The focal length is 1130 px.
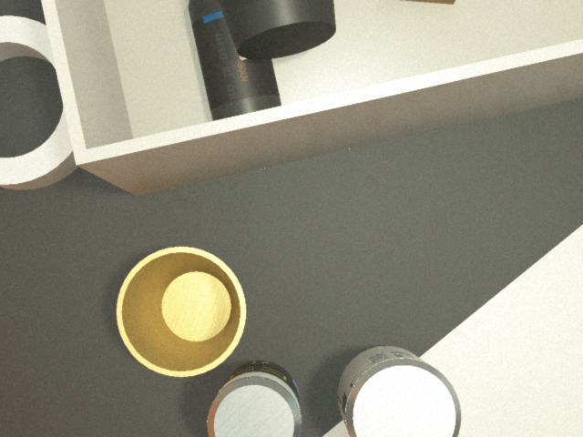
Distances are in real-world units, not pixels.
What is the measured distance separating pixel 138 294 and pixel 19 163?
121mm

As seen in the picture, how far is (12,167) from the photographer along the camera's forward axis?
728 millimetres

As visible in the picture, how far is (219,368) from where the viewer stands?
769 millimetres

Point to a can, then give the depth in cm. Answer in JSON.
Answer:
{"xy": [396, 396], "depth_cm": 64.7}

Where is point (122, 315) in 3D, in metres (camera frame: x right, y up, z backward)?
(-0.099, -0.057, -0.662)

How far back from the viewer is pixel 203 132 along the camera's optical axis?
55.6 centimetres

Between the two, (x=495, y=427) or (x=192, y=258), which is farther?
(x=495, y=427)

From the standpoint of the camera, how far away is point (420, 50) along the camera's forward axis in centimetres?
77.7

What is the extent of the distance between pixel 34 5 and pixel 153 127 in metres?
0.12

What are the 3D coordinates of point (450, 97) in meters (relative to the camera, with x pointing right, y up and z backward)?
(0.086, 0.066, -0.620)

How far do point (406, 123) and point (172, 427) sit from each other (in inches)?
10.25

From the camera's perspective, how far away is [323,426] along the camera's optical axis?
76.8 cm

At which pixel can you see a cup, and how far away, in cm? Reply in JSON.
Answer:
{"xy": [180, 311], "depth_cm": 76.7}

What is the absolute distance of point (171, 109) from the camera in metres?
0.78

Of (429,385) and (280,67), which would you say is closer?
(429,385)

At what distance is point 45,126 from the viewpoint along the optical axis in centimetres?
77.8

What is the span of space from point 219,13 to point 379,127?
0.442ft

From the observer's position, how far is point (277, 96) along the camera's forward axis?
74.3cm
